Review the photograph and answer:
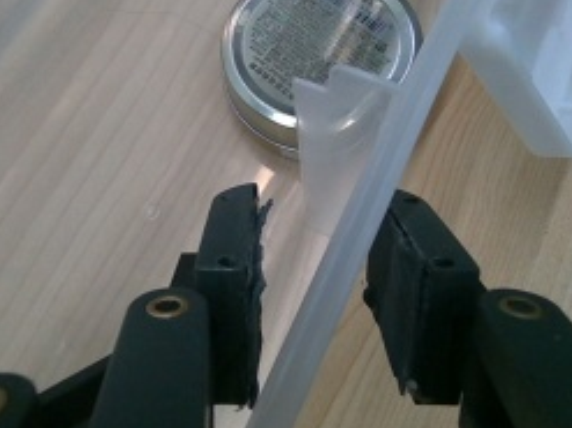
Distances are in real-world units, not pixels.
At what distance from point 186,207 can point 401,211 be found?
4.11 inches

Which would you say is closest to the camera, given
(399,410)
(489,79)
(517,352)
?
(517,352)

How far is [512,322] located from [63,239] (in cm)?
15.6

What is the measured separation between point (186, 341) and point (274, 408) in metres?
0.021

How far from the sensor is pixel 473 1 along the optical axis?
91mm

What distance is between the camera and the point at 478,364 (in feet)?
0.240

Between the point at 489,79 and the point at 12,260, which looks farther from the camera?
the point at 12,260

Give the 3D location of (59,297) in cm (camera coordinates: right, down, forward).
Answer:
(-7.9, 2.9, 17.2)

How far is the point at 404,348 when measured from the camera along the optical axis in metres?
0.083

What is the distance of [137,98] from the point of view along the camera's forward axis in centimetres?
19.3

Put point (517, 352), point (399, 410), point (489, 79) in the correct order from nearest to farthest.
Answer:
point (517, 352), point (489, 79), point (399, 410)

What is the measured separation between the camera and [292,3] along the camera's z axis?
0.560 feet

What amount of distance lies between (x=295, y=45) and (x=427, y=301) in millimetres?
115

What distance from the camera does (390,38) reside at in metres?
0.165

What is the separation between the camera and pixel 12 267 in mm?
176

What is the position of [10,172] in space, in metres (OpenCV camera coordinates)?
(-0.106, -0.016, 0.187)

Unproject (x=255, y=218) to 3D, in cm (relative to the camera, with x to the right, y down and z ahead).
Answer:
(-0.6, 0.1, 9.7)

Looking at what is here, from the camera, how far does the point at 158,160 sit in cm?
18.5

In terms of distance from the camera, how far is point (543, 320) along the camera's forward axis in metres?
0.069

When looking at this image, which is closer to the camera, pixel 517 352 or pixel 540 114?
pixel 517 352

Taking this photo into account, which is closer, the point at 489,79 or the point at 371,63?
the point at 489,79

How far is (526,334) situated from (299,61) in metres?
0.121

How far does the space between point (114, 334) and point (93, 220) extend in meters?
0.042
